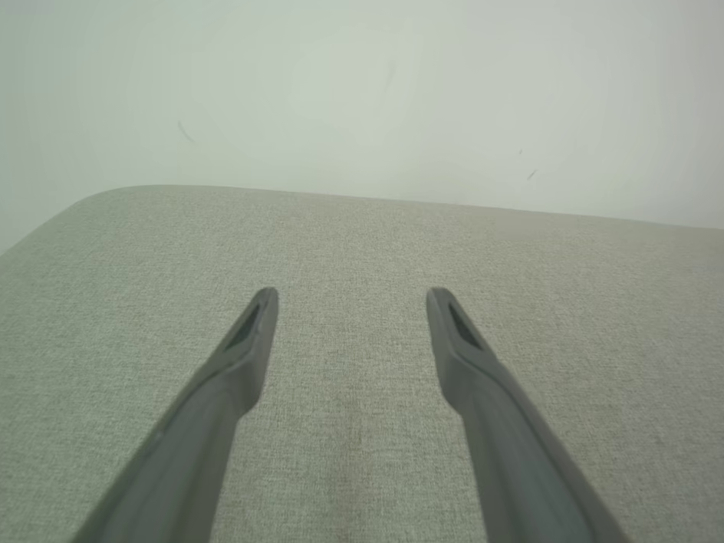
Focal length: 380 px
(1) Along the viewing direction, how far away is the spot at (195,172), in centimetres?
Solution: 59
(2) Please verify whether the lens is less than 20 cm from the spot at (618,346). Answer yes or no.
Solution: no
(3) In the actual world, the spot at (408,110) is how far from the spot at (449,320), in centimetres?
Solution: 54
